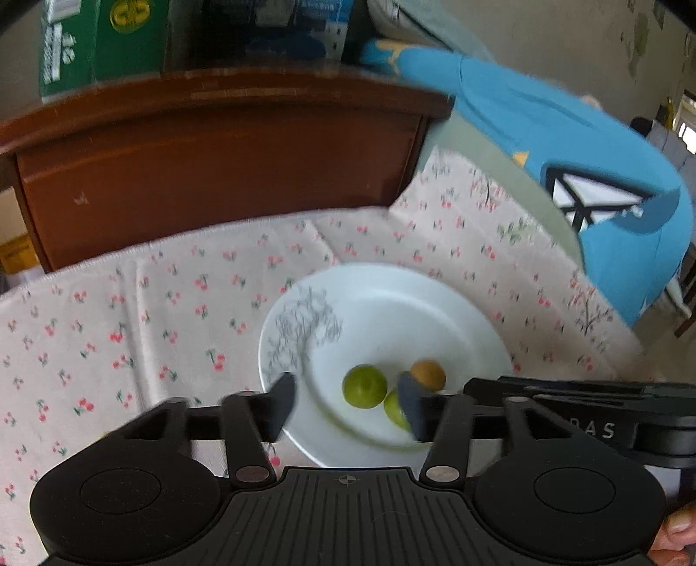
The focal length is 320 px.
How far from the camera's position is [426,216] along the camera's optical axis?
15.23 inches

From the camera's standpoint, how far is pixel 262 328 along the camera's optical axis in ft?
0.82

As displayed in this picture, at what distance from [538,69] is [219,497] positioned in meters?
1.21

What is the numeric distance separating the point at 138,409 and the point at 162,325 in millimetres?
74

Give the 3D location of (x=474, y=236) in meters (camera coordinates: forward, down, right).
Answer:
(0.341, -0.072, 0.140)

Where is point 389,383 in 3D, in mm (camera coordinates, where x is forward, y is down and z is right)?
(236, 62, 30)

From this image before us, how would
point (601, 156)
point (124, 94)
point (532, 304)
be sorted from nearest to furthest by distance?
1. point (124, 94)
2. point (601, 156)
3. point (532, 304)

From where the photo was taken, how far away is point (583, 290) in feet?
0.81

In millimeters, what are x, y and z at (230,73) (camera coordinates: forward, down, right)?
(201, -182, -95)

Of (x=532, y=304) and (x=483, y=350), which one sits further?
(x=532, y=304)

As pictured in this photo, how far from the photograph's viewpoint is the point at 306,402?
0.675ft

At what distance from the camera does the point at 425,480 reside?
0.06m

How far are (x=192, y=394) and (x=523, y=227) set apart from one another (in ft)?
1.08

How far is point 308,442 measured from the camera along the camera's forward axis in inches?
7.17

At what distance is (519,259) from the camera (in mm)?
303

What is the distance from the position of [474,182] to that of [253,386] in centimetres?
30.4

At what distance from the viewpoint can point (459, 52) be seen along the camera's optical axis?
33.7cm

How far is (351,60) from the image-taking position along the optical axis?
16.80 inches

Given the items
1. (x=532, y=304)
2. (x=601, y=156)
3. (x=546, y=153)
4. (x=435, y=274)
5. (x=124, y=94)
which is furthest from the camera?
(x=435, y=274)

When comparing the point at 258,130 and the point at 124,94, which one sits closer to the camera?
the point at 124,94

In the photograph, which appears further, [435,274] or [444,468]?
[435,274]

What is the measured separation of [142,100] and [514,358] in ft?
1.30

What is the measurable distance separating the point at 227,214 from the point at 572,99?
1.224ft
